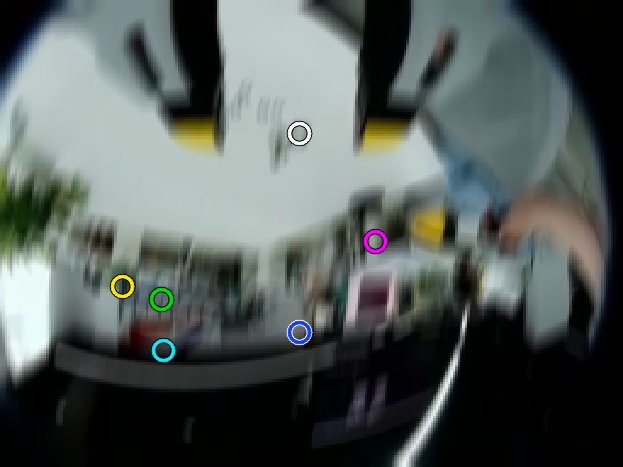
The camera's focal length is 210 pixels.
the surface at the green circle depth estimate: 13.3 ft.
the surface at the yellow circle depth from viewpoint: 11.2 ft.
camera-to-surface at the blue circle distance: 20.9 ft.
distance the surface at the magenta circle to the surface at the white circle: 6.7 ft.
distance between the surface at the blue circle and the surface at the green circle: 14.6 ft.
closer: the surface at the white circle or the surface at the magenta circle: The surface at the white circle.
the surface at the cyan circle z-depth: 12.6 ft.
